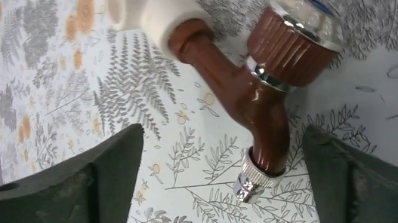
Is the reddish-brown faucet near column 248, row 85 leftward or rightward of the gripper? Right.
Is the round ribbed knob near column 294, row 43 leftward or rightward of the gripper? Right.
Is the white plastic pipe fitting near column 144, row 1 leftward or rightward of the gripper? Left.
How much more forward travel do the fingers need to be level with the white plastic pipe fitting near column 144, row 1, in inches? Roughly 3 inches.
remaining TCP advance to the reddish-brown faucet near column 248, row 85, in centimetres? Roughly 1 centimetre.
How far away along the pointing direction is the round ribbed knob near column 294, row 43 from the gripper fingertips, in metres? Roughly 0.01 metres.
